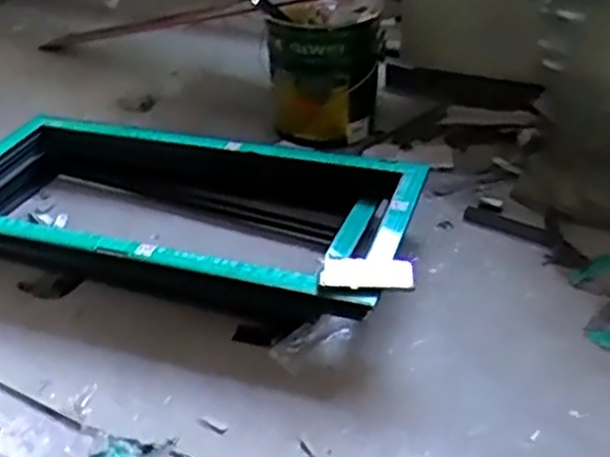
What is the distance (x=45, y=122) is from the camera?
1.843 meters

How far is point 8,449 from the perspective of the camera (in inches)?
46.02

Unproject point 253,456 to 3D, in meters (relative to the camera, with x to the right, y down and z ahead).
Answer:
(-0.078, 0.346, 1.127)

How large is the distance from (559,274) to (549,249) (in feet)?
0.282

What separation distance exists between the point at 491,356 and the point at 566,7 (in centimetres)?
68.0

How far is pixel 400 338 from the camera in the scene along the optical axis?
1359mm

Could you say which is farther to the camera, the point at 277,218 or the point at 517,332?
the point at 277,218

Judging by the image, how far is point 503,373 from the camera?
125.9cm

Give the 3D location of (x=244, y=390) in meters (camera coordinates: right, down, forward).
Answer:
(-0.101, 0.273, 1.255)

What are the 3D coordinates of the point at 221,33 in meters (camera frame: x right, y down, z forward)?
(-0.239, -0.561, 2.131)

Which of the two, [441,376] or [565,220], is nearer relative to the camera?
[441,376]

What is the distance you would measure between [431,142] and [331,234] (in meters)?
0.439

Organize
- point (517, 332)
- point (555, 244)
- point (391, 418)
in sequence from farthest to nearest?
point (555, 244)
point (517, 332)
point (391, 418)

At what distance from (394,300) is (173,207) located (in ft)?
2.012

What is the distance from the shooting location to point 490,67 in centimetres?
197.8

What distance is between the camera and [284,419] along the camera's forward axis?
1184mm

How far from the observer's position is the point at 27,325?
1.459m

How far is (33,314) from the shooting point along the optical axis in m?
1.472

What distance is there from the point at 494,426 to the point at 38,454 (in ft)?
2.360

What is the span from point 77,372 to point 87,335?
0.168 meters

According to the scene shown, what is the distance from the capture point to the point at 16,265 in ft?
5.181

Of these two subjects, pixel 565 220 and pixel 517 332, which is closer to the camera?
pixel 517 332

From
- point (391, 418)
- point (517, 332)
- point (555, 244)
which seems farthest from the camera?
point (555, 244)
